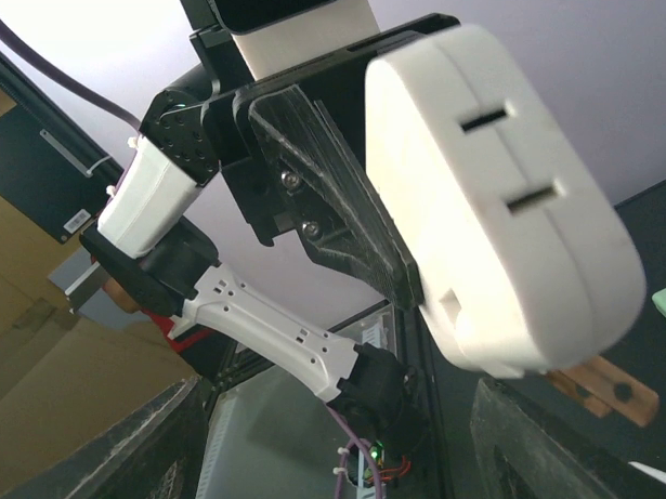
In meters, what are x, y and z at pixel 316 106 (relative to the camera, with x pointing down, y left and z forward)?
(-0.044, 0.005, 0.131)

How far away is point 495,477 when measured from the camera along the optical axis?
3.32 inches

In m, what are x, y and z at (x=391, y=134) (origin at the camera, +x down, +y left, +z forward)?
(-0.021, -0.010, 0.076)

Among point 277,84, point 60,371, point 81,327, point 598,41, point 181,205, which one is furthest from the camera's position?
point 81,327

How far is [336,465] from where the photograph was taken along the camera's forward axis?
590mm

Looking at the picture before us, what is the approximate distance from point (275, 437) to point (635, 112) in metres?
0.750

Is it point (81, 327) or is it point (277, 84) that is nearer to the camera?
point (277, 84)

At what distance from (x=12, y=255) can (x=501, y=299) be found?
3.581 m

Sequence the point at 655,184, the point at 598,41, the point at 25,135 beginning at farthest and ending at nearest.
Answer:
the point at 25,135
the point at 655,184
the point at 598,41

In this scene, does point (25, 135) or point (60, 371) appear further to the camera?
point (60, 371)

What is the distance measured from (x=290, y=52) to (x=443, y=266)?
0.386 ft

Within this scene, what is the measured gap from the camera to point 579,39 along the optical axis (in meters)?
0.557

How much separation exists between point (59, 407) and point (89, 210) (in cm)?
267.7

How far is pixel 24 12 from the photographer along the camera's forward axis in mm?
606

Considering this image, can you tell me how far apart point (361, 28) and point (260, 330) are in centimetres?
35.9

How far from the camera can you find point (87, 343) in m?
3.096

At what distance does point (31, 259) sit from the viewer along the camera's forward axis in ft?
9.698

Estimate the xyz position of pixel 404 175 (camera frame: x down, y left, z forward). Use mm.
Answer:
(-14, -13, 78)

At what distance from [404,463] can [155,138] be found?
17.65 inches

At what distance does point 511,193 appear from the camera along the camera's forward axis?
55 millimetres

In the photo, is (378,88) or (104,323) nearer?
(378,88)

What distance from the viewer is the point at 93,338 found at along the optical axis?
3.146 meters

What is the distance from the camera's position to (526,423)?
0.240 ft
